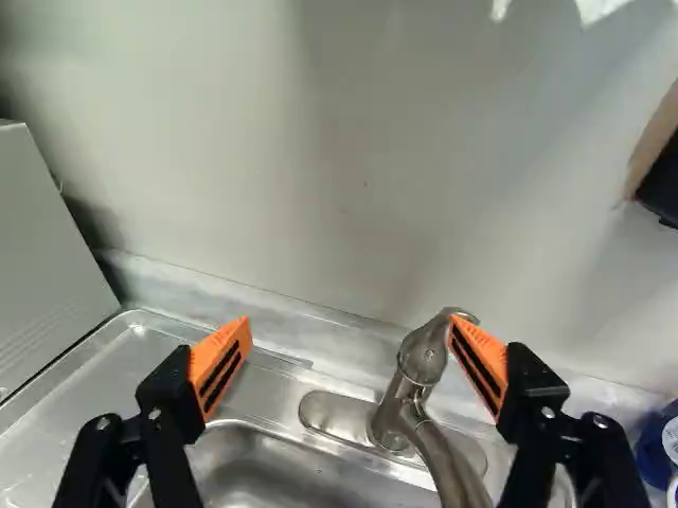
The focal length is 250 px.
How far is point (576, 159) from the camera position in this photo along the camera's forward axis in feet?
0.722

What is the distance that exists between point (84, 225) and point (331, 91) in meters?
0.508

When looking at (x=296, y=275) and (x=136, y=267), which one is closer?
(x=296, y=275)

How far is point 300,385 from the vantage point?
38.9cm

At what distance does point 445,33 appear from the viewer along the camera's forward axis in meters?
0.197

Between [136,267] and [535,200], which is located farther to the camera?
[136,267]

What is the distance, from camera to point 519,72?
199 mm

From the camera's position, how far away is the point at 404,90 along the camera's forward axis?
225 millimetres

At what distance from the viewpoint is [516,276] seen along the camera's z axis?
0.296 meters

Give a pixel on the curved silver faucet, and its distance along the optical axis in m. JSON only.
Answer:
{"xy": [447, 465], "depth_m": 0.168}

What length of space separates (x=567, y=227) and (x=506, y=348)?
0.659ft

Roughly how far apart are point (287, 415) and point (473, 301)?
11.83 inches

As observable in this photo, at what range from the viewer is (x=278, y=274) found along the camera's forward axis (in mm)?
389

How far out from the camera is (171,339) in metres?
0.425

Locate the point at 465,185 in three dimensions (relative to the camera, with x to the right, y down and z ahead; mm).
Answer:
(119, -80, 256)

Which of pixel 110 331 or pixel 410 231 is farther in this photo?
pixel 110 331

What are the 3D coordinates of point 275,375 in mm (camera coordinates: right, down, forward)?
(-115, 175, 399)

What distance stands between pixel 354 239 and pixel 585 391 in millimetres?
380
